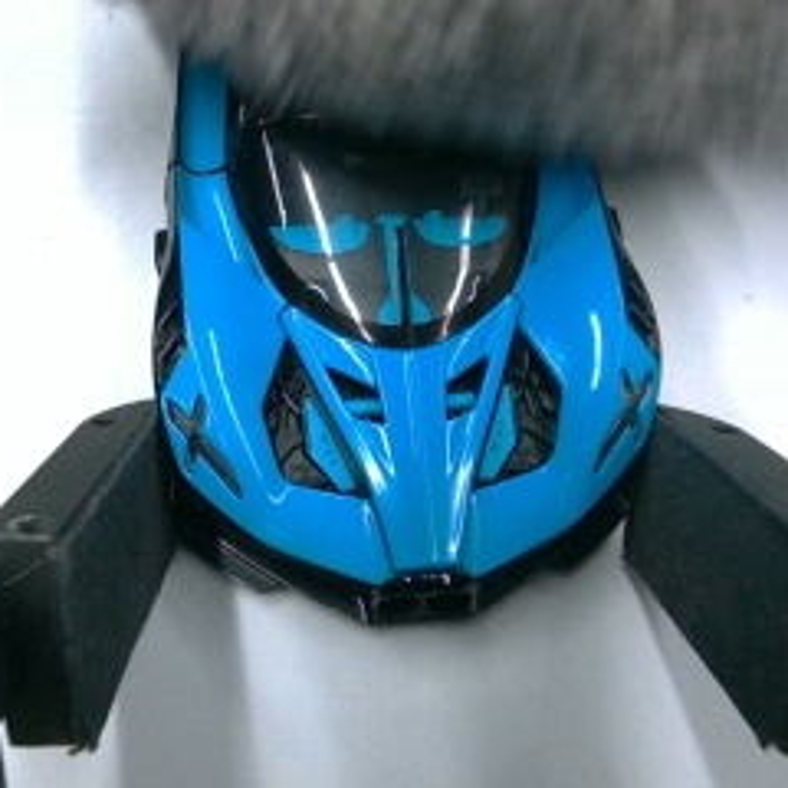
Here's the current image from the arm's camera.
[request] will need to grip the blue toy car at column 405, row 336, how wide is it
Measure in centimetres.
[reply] 5.9 centimetres
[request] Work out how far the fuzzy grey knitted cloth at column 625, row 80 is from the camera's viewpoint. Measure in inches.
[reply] 3.6 inches
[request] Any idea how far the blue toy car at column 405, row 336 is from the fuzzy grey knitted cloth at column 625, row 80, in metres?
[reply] 0.046 metres
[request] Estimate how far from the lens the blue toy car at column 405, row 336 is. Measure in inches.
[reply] 3.2 inches
